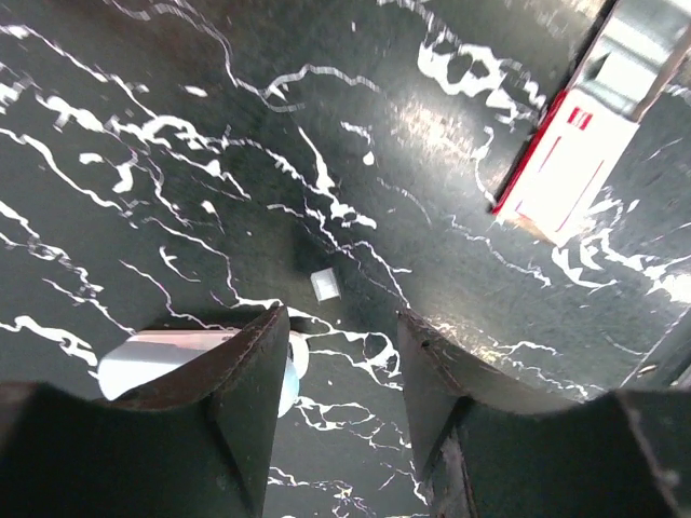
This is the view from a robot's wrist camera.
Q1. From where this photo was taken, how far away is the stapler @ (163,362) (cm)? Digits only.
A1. 20.9

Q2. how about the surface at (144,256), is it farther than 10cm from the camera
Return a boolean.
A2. True

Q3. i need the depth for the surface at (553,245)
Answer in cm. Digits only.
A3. 22.8

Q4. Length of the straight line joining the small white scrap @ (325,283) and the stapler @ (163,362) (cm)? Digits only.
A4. 9.2

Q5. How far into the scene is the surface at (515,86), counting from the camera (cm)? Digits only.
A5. 21.0

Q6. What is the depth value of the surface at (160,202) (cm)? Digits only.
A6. 23.0

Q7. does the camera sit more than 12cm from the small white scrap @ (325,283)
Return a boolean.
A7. True

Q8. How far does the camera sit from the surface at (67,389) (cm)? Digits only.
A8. 26.0

